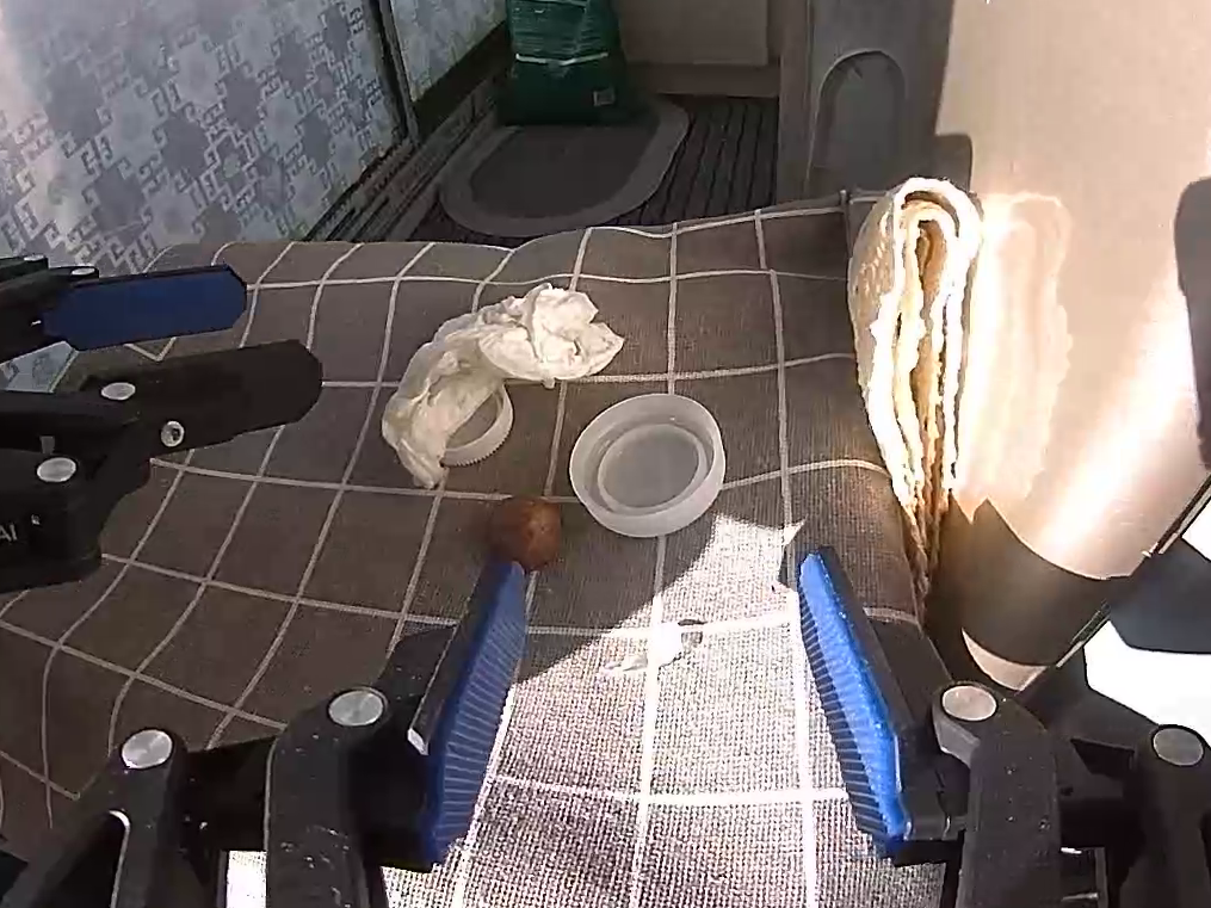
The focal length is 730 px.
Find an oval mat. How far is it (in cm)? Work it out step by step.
Location: (562, 168)
Edges: (438, 197), (677, 152)
Size in pixels = sqrt((677 - 438)**2 + (197 - 152)**2) = 243 px
Actual size ~ 42.4 cm
Depth = focal length * actual size / size in pixels = 730 * 42.4 / 243 = 127.4 cm
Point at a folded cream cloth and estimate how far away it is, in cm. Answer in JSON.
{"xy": [914, 335], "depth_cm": 17.5}
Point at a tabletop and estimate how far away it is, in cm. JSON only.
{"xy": [282, 622], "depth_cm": 16.7}
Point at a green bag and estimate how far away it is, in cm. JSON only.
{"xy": [570, 19], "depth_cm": 123.9}
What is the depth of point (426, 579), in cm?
18.0
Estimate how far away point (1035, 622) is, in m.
0.139
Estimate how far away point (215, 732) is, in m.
0.130
